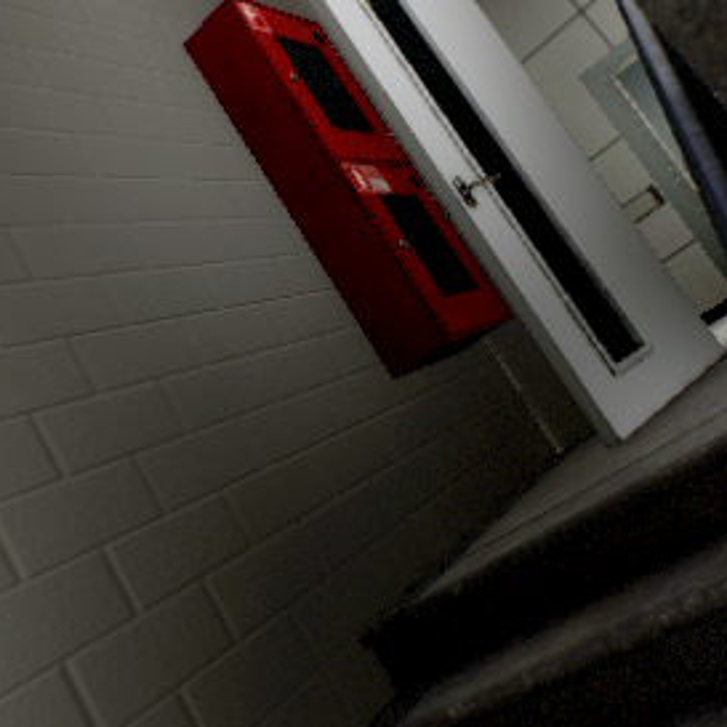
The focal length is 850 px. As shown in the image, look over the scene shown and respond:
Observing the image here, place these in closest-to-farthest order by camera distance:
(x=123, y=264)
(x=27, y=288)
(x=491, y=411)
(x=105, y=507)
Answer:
(x=105, y=507), (x=27, y=288), (x=123, y=264), (x=491, y=411)

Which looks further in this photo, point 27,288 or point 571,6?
point 571,6

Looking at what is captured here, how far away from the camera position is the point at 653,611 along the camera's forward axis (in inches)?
63.7

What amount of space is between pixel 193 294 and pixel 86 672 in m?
1.17

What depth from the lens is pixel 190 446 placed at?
7.32 ft

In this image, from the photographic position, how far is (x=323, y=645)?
2.20m

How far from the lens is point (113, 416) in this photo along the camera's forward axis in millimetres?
2095

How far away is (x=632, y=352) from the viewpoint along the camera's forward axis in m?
2.96

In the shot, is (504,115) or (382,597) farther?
(504,115)

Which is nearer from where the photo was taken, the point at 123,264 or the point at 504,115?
the point at 123,264

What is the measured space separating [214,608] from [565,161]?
2.28m

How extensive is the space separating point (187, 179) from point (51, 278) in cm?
82

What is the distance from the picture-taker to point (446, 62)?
3.22 meters

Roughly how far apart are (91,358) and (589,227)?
77.6 inches

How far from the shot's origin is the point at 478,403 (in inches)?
140

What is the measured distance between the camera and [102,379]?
2132 millimetres

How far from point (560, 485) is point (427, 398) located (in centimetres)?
75

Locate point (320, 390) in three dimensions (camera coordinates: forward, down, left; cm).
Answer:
(278, 8, 13)

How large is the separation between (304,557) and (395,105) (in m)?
1.54

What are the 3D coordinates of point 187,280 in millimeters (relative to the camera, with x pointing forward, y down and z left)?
(2582, -258, 526)

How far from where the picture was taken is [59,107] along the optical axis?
2.58 metres

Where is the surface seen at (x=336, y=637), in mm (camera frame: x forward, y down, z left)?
(2250, 693, 63)

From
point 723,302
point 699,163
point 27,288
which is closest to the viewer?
point 699,163
